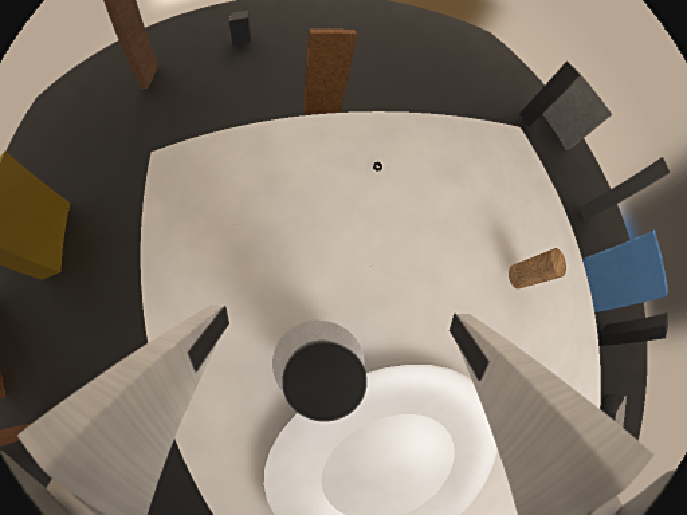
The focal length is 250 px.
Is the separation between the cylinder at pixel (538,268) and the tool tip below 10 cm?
No
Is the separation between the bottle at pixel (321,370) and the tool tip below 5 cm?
Yes
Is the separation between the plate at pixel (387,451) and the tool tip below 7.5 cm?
No
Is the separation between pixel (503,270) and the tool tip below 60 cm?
Yes
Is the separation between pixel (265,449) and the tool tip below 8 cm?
No
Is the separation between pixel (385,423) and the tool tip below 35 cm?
Yes
